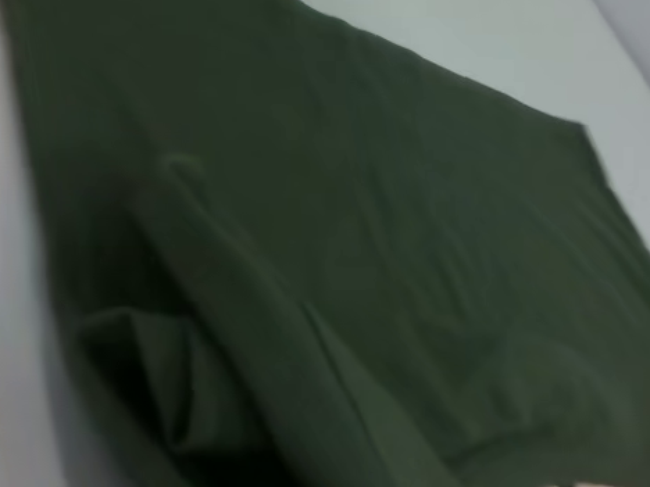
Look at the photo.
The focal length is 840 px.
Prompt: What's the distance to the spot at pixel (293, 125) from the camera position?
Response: approx. 16.9 inches

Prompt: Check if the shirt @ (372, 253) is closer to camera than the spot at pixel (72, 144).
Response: no

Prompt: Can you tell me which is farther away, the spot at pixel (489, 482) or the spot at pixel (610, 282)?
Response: the spot at pixel (610, 282)

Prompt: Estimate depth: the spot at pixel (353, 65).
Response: approx. 20.4 inches

